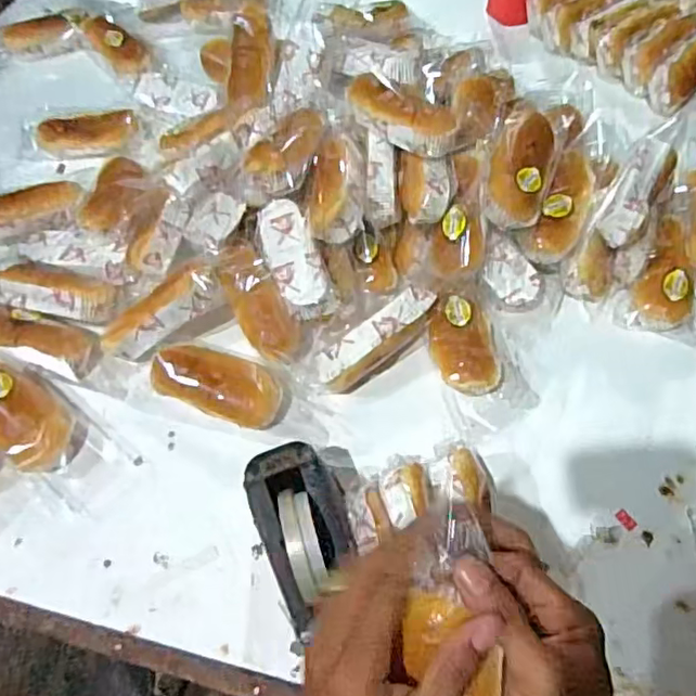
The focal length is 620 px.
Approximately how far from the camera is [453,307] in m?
0.680

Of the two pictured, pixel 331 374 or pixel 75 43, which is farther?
pixel 75 43

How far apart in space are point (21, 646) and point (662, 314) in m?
0.697

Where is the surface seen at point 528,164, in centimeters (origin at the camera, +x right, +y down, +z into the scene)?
(19.5, -19.8, 64.7)

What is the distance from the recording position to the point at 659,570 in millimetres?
574

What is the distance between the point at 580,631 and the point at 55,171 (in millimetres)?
871

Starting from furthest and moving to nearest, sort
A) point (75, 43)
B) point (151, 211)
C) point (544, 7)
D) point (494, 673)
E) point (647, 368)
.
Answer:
point (75, 43) → point (544, 7) → point (151, 211) → point (647, 368) → point (494, 673)

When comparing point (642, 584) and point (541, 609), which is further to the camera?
point (642, 584)

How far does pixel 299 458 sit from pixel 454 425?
179mm

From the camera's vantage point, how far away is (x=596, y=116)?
76.2cm

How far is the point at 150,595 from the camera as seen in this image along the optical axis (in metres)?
0.614

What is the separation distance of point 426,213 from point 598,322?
0.238 metres

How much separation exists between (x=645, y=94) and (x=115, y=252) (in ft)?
2.429

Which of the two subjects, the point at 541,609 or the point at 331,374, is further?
the point at 331,374

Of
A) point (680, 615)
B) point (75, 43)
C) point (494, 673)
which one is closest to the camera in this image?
point (494, 673)

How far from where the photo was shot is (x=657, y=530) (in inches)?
23.27

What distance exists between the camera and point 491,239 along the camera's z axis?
2.288ft

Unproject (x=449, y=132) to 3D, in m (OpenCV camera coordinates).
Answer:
(0.110, -0.230, 0.648)

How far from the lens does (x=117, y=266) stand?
0.759 m

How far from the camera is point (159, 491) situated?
2.170 ft

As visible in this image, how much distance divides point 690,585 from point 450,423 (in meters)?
0.265

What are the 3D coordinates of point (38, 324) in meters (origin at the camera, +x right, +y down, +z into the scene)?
(-0.342, -0.028, 0.719)

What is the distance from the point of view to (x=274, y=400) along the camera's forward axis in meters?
0.666
